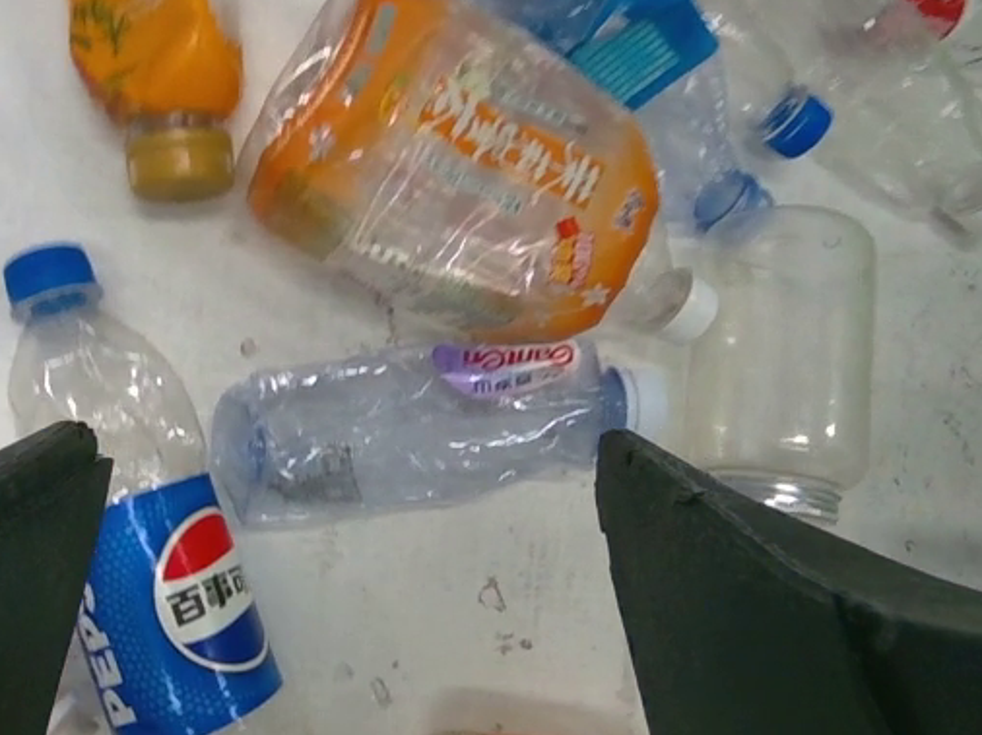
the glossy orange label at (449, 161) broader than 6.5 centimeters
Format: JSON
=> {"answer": true}
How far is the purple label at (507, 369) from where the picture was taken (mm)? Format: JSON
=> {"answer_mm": 336}
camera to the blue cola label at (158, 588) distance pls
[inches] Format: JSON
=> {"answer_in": 10.2}
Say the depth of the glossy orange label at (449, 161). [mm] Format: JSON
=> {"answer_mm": 307}
